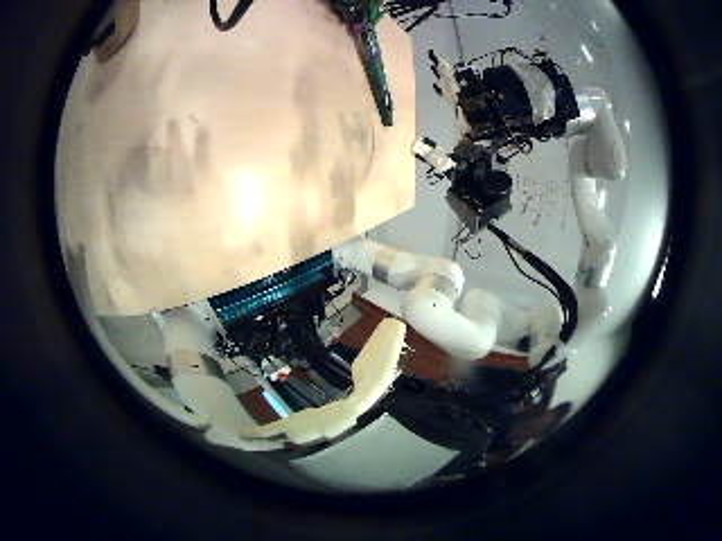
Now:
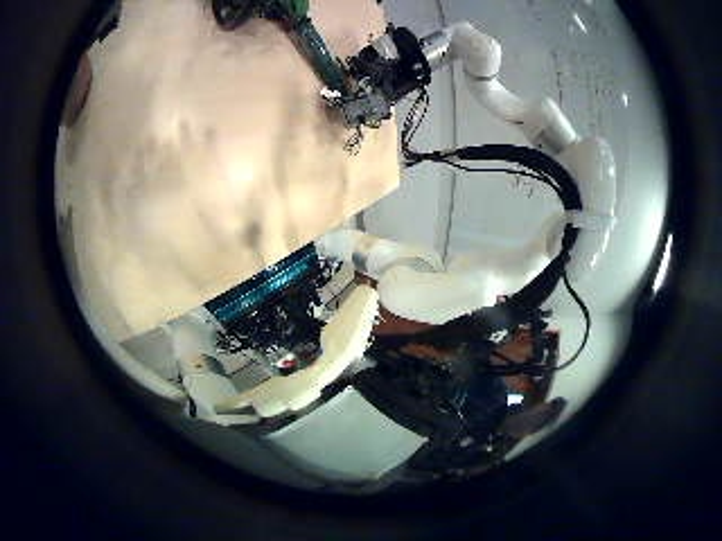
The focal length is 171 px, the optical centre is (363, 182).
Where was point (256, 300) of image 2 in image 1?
[262, 305]
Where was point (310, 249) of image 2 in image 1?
[327, 257]
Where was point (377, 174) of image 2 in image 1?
[395, 190]
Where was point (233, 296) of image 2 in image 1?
[239, 296]
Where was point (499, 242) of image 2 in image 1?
[504, 268]
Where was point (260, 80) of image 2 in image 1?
[306, 84]
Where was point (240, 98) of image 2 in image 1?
[287, 96]
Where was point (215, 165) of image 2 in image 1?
[254, 153]
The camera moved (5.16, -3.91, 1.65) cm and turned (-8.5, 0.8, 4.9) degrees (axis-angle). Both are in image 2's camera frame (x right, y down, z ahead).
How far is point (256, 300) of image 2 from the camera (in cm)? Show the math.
Same point in image 1: (262, 305)
Lens distortion: too large to triangulate
Depth by eye ≈ 33.0 cm
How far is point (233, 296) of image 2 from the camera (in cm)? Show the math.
Same point in image 1: (239, 296)
Lens distortion: too large to triangulate
Depth by eye ≈ 28.8 cm
